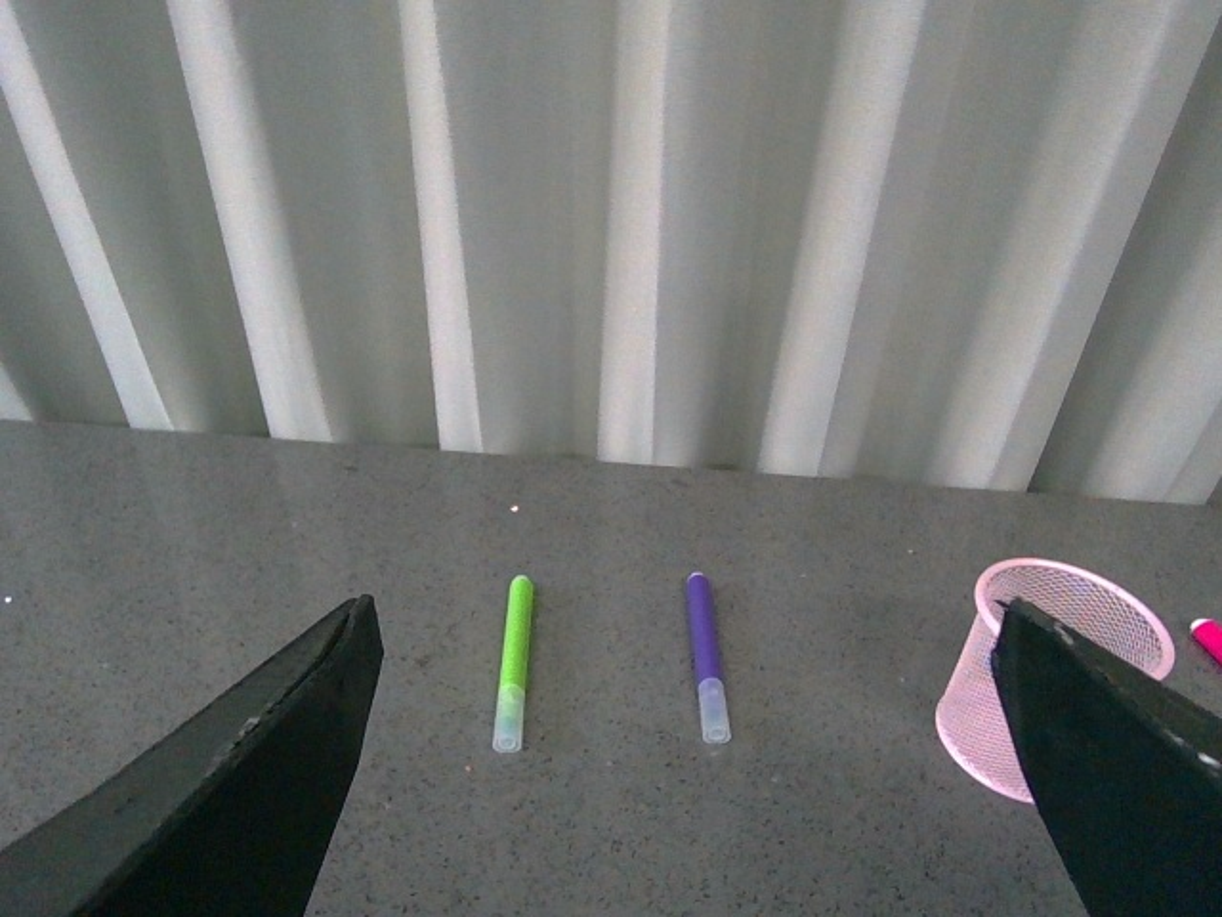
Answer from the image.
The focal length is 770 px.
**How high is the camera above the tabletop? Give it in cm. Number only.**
34.9

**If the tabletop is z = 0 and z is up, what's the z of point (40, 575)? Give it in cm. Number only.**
0.0

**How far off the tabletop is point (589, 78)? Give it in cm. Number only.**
30.7

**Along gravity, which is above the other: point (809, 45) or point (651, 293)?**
point (809, 45)

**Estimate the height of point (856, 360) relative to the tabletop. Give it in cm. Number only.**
11.5

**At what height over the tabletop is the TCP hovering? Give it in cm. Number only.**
27.8

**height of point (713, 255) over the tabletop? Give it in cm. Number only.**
19.1

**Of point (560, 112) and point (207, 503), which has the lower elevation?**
point (207, 503)

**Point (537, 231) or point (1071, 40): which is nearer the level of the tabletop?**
point (537, 231)

